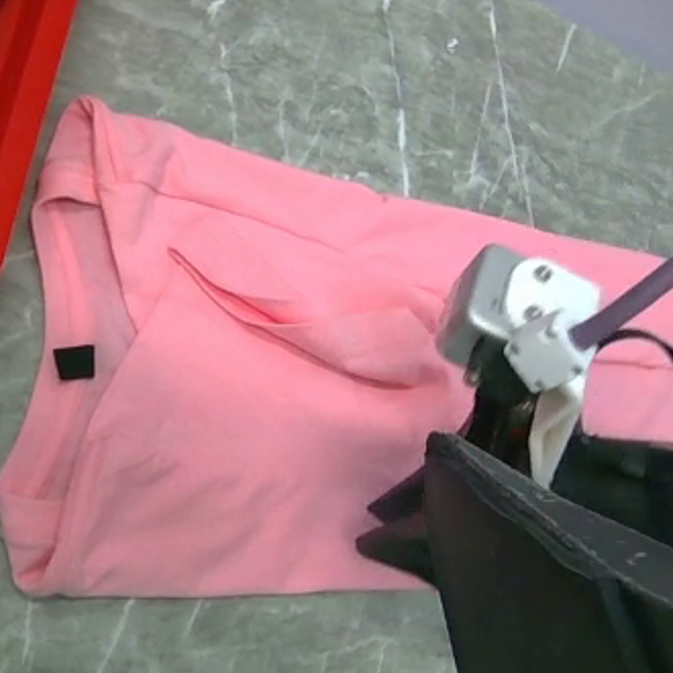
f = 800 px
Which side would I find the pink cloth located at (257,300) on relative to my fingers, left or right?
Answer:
Right, as far as I can tell.
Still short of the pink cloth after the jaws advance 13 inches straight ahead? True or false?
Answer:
False
